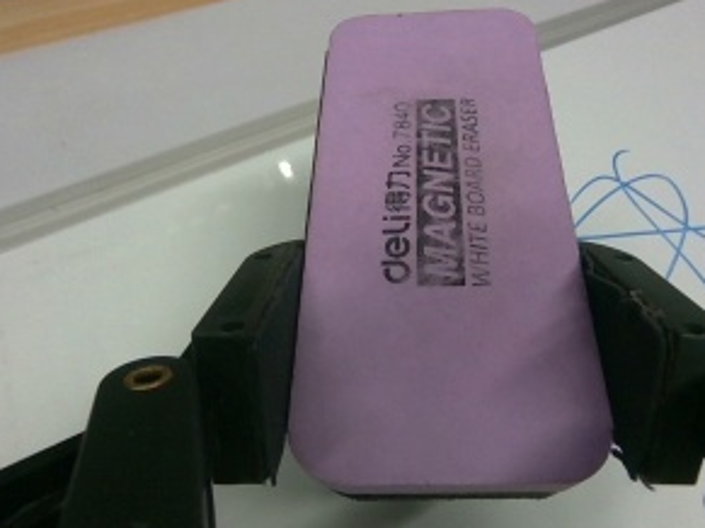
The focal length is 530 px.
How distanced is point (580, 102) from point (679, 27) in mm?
94

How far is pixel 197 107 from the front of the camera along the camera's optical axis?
226 mm

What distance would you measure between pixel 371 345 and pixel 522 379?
0.077 ft

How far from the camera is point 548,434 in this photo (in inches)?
2.93

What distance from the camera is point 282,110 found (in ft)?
0.69

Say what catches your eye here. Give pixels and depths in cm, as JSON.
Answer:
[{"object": "scribble", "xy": [701, 245], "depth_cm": 17.4}, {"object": "eraser", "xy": [444, 243], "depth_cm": 8.8}]

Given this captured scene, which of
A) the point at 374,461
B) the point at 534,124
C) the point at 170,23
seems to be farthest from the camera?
the point at 170,23

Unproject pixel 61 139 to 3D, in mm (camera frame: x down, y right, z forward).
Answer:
(-50, -115, 215)

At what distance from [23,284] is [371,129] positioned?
4.94 inches

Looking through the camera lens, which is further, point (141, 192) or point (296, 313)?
point (141, 192)

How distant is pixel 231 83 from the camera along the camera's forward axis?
0.24m

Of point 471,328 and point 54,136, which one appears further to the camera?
point 54,136

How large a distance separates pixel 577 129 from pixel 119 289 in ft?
0.59

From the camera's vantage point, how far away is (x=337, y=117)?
0.10 meters

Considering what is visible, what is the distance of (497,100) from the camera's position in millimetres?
102

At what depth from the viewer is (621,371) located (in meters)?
0.07

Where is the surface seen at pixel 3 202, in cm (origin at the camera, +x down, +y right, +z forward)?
(-2.2, -12.5, 19.6)

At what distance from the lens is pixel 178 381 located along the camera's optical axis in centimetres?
6.4
